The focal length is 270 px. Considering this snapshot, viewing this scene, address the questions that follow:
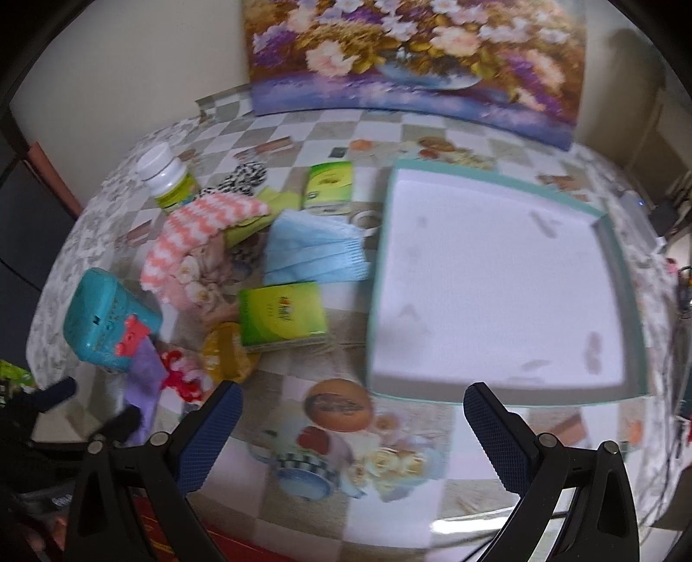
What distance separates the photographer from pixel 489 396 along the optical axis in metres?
0.085

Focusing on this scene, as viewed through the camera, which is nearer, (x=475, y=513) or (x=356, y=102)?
(x=475, y=513)

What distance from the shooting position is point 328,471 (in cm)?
16.9

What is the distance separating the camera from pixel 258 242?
0.847 feet

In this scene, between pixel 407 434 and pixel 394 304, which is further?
pixel 394 304

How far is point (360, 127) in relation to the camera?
336mm

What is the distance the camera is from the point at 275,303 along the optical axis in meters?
0.193

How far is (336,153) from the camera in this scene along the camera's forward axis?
30.9cm

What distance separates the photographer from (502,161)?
0.287 metres

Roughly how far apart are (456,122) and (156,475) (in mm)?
498

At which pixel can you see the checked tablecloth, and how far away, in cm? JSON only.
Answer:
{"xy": [302, 129], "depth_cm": 34.6}

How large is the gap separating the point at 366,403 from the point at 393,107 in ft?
1.440

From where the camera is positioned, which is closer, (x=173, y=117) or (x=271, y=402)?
(x=271, y=402)

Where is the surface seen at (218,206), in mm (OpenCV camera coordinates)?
(-123, -91, 214)

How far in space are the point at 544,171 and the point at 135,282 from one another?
1.927 feet

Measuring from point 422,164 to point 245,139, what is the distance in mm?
302

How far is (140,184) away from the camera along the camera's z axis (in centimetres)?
36.2

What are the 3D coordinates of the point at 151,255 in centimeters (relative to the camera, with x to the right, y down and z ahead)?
(-17.6, -4.3, 18.3)
